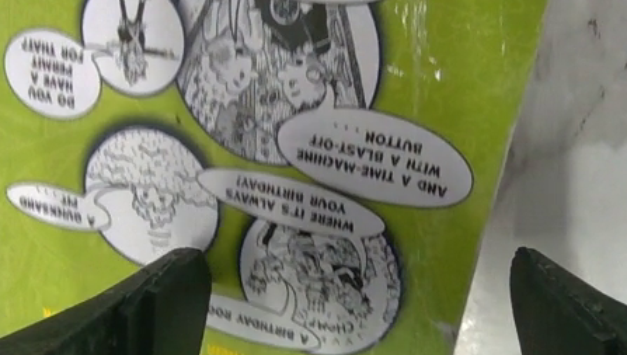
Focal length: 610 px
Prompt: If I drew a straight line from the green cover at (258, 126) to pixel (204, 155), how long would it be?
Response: 0.6 in

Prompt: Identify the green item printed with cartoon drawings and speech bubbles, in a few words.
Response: A comic book cover

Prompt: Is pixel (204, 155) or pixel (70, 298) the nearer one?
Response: pixel (204, 155)

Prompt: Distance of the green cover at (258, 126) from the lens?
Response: 5.5 in

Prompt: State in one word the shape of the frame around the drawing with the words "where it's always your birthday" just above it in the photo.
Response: Circle

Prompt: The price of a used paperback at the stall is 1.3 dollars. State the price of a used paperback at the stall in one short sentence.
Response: A used paperback costs 1.3 dollars.

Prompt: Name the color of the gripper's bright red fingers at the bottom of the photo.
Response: They're black, not red.

